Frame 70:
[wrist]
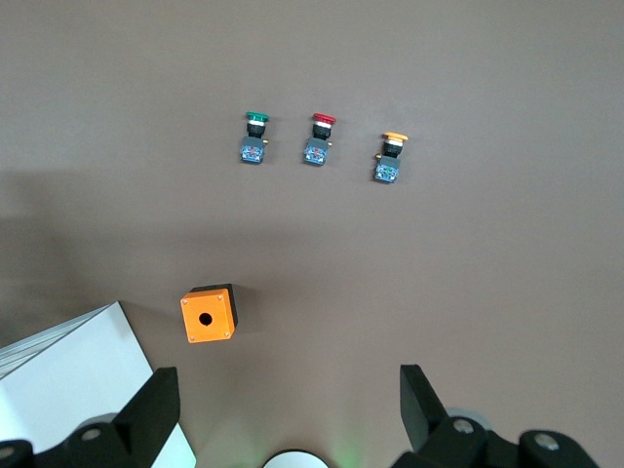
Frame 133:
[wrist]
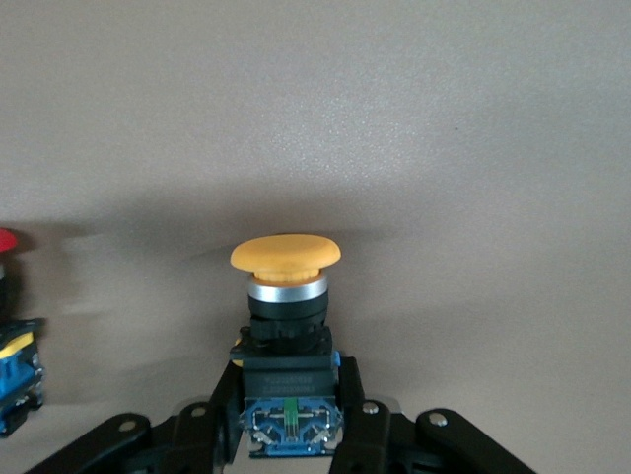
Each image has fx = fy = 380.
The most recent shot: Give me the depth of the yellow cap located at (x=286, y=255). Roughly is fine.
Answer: roughly 14 centimeters
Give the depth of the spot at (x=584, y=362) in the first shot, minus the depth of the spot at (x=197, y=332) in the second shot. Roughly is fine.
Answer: 53 centimeters
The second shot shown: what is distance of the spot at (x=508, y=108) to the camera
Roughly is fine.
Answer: roughly 16 centimeters
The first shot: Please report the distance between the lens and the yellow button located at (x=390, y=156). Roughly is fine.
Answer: roughly 62 centimeters
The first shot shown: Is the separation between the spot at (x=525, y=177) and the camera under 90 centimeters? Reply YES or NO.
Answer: YES
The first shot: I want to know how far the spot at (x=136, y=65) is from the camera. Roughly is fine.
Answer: roughly 62 centimeters
